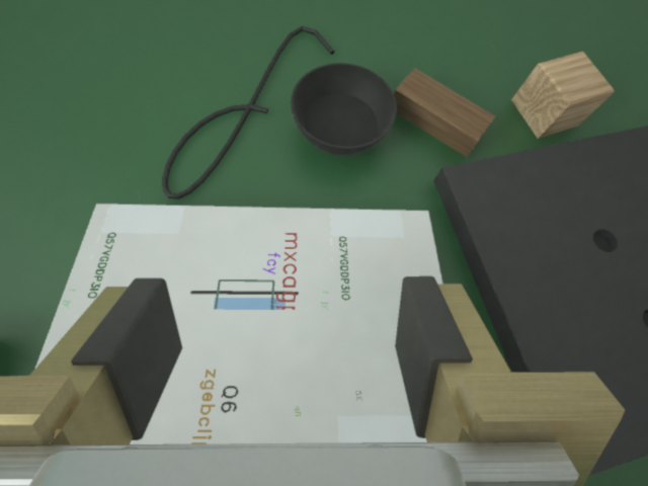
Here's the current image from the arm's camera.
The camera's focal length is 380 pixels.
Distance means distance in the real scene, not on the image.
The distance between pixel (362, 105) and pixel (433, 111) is 4.2 centimetres.
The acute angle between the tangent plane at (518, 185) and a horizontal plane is 0 deg.
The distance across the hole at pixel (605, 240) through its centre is 1.3 centimetres.
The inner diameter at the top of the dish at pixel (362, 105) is 5.6 centimetres.
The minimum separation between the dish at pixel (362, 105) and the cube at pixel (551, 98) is 8.5 centimetres.
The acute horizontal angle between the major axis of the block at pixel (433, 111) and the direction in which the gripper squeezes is 37 deg.
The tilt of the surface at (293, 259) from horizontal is 10 deg.
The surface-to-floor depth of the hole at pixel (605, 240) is 0.6 centimetres.
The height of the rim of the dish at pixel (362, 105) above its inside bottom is 1.6 centimetres.
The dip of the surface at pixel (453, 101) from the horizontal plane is 0 deg.
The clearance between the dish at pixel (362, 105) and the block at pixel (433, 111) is 0.6 centimetres.
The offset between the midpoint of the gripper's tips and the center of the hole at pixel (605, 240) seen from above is 16.8 centimetres.
